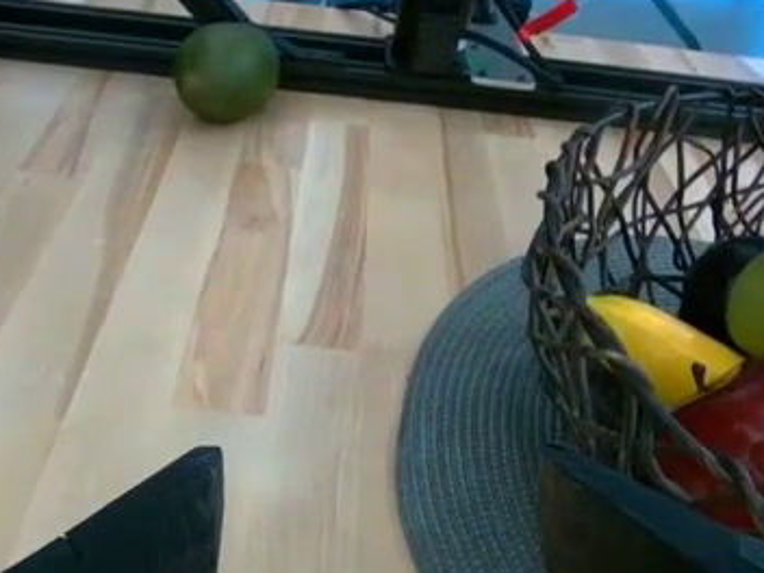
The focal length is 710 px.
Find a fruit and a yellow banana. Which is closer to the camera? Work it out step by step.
Fruit: pixel (228, 55), depth ≈ 47.1 cm
Yellow banana: pixel (667, 346), depth ≈ 29.8 cm
Comparison: 29.8 < 47.1
Answer: yellow banana
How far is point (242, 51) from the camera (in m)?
0.475
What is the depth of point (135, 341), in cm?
34.7
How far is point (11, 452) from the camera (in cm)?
29.4
